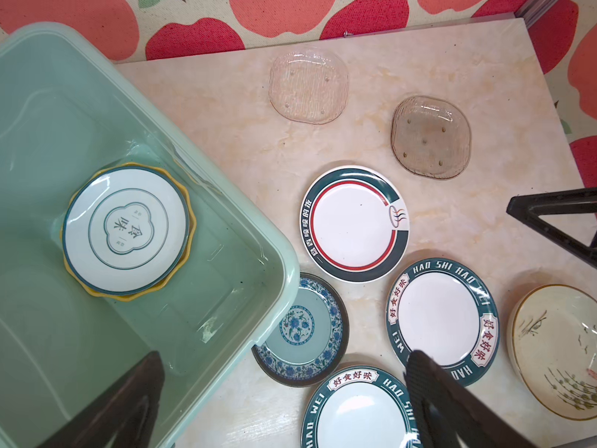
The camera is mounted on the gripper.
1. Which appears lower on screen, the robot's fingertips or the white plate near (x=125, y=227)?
In the frame, the robot's fingertips appear lower than the white plate near (x=125, y=227).
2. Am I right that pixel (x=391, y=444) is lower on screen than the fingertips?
Yes.
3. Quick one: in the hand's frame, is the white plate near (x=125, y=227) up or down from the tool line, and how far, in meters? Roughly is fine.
In the gripper's own frame, the vertical correction needed to align with the white plate near (x=125, y=227) is 0.09 m down.
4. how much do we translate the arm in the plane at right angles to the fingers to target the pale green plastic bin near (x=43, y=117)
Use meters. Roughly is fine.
Approximately 0.28 m to the left and 0.06 m up.
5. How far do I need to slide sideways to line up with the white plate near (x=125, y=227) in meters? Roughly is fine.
Close to 0.24 m to the left.
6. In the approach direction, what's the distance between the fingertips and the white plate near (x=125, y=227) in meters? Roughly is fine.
Approx. 0.28 m.
